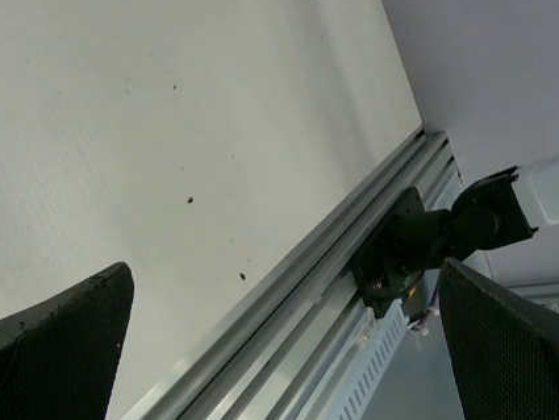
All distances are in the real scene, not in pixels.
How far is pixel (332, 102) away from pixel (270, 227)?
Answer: about 18.3 centimetres
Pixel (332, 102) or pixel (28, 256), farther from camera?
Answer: pixel (332, 102)
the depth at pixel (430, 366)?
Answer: about 60.4 centimetres
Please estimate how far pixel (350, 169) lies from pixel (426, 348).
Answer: about 23.7 centimetres
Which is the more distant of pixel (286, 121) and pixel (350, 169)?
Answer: pixel (350, 169)
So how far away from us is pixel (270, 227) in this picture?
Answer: about 41.2 centimetres
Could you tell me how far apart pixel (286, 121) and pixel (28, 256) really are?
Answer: about 26.0 centimetres
